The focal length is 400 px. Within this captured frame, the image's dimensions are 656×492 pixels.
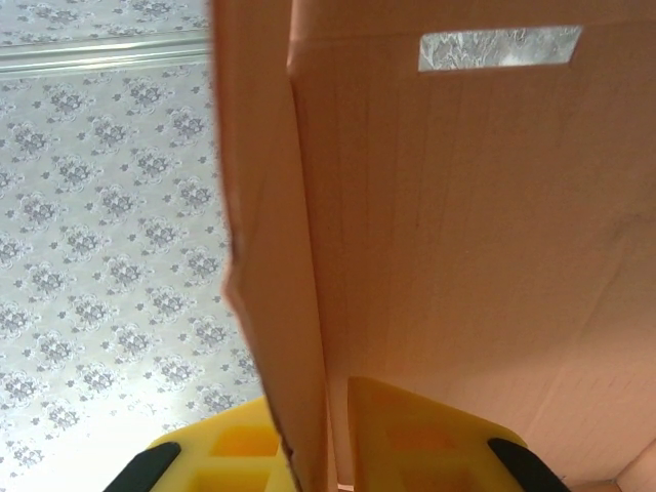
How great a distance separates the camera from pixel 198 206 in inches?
25.96

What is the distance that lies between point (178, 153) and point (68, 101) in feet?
0.650

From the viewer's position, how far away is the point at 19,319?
0.654 meters

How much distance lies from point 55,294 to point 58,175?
196 millimetres

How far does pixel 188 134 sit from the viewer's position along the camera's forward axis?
2.154 ft

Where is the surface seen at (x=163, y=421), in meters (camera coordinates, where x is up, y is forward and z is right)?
(-0.294, 0.665, -0.278)

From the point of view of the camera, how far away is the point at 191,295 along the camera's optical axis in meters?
0.662

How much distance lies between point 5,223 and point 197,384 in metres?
0.411

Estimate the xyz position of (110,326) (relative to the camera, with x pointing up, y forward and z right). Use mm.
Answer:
(-133, 659, -363)

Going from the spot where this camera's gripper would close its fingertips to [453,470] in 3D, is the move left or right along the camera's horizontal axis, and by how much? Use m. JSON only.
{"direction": "right", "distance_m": 0.017}

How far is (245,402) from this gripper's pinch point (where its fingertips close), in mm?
633

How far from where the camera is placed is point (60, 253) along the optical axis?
2.146ft

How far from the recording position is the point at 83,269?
2.151 ft

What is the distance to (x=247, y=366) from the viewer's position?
666 mm

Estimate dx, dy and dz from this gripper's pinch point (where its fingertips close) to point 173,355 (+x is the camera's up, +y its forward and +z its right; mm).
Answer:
(-145, 569, -260)

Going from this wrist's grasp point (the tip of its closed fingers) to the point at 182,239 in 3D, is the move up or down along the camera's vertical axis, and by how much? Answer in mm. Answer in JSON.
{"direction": "up", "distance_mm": 47}

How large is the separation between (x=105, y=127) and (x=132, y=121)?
0.152 feet

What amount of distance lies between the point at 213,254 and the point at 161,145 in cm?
20.0

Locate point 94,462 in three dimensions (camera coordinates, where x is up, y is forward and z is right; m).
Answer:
(-0.363, 0.663, -0.393)

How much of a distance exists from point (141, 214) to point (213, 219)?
118 millimetres

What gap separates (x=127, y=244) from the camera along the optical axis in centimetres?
65.7

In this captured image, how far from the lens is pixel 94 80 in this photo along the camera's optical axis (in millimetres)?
648
